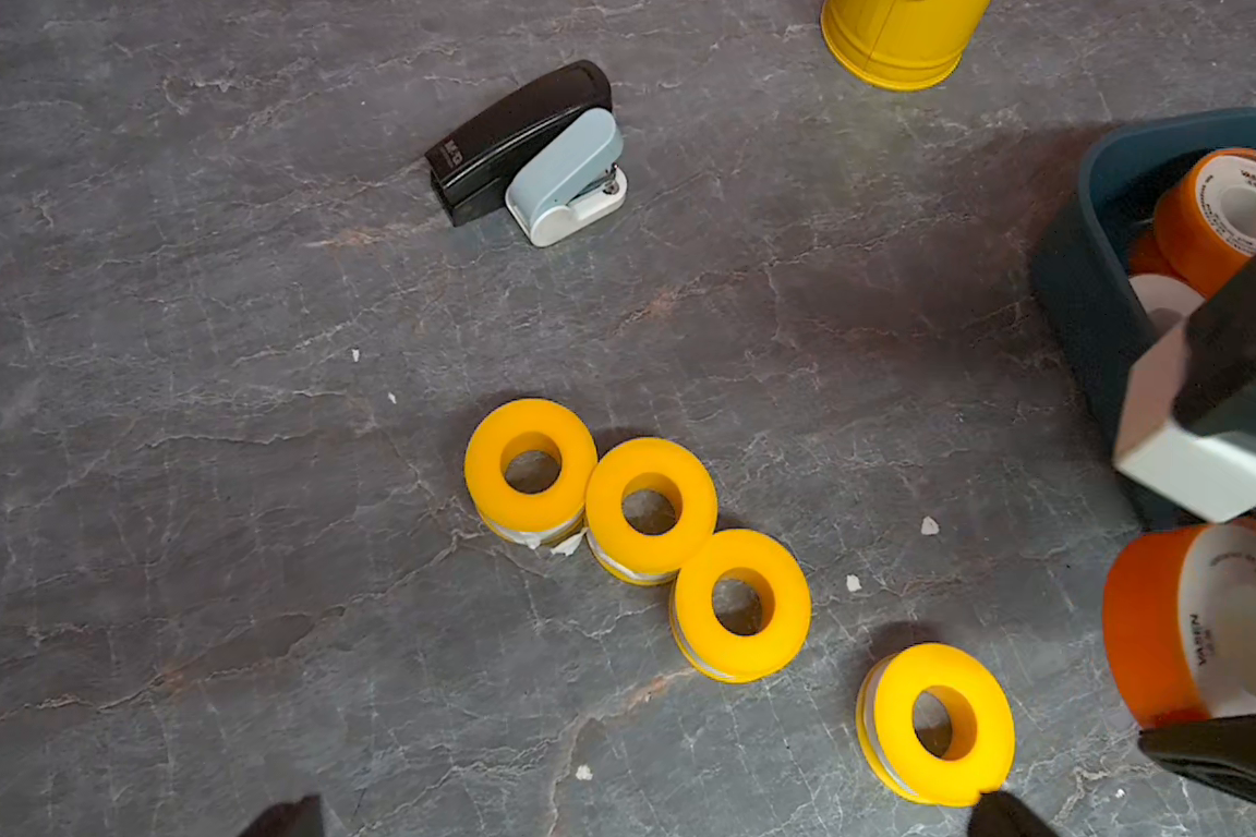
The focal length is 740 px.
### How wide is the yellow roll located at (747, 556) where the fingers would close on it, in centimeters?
It's about 6 centimeters across.

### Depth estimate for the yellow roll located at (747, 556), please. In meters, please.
That's 0.32 meters.

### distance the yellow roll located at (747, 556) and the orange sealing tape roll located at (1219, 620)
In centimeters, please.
About 16 centimeters.

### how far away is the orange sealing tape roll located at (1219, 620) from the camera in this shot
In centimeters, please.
Roughly 22 centimeters.

